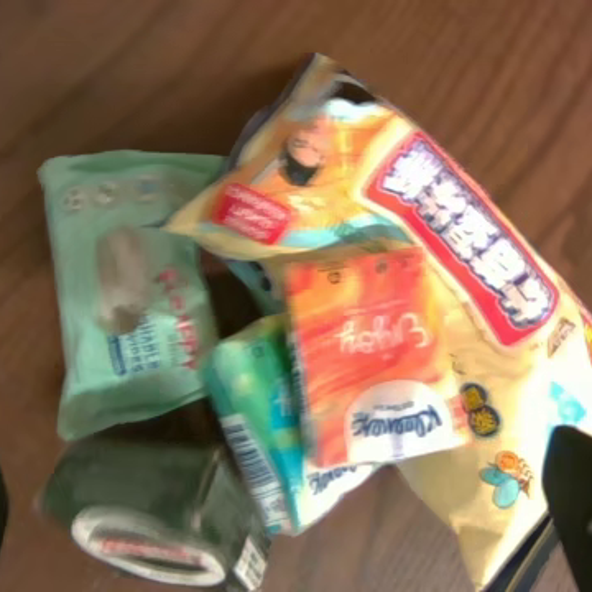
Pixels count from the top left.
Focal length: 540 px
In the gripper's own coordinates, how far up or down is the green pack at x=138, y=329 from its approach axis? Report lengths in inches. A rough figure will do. down 1 inch
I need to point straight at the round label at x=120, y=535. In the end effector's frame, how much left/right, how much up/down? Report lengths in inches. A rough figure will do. left 2 inches, down 3 inches
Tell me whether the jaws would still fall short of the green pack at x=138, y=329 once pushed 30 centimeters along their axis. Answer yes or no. no
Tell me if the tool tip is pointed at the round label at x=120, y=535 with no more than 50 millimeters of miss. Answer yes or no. no
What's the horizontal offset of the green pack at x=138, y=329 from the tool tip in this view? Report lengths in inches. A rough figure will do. left 2 inches
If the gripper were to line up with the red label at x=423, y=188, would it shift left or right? right
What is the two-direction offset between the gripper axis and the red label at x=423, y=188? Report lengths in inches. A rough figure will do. right 2 inches, up 1 inch
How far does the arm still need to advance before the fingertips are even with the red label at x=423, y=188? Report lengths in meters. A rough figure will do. about 0.13 meters
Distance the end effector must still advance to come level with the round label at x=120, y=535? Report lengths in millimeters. about 60 millimeters
